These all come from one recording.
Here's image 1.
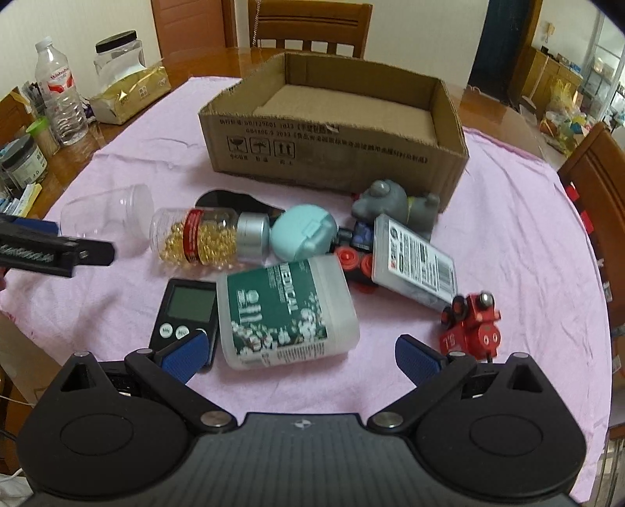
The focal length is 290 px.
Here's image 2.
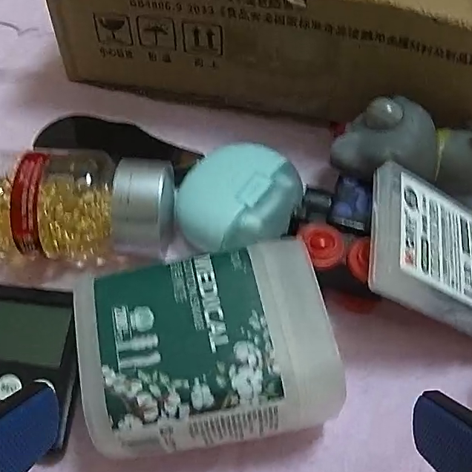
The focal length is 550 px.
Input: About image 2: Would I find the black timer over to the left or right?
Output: Left.
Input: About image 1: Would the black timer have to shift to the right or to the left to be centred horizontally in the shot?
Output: Right.
